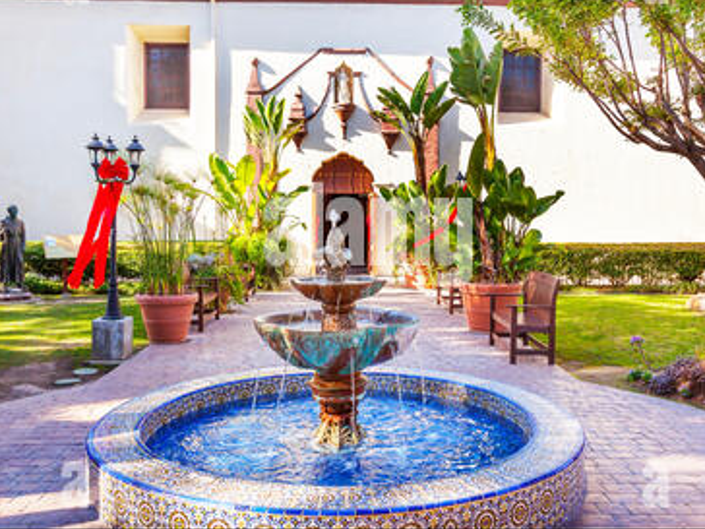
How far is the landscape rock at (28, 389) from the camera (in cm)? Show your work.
Endpoints: (11, 389), (45, 389)
Physical size ≈ 34.8 cm
Size in pixels = 45 − 11 = 34 px
Focal length ≈ 570 px
Distance from the camera = focal length × physical size / size in pixels = 570 × 34.8 / 34 = 583.4 cm
